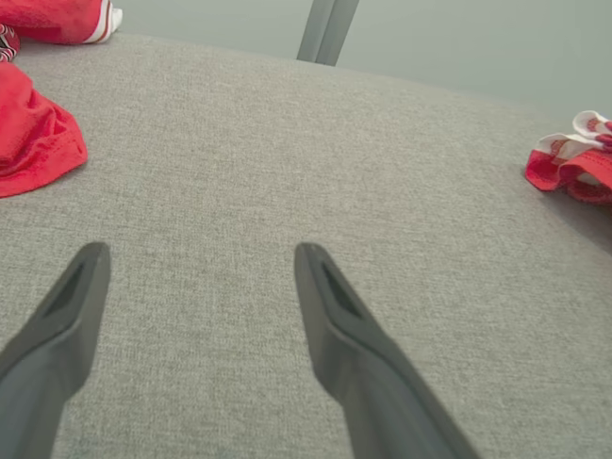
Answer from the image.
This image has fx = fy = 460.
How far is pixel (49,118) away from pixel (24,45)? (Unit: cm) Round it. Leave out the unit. 14
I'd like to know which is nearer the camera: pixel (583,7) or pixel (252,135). pixel (252,135)
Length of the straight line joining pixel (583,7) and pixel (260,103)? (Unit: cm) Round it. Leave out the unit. 70
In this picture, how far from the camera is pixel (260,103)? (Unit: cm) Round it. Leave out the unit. 33
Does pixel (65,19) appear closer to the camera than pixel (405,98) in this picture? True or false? true
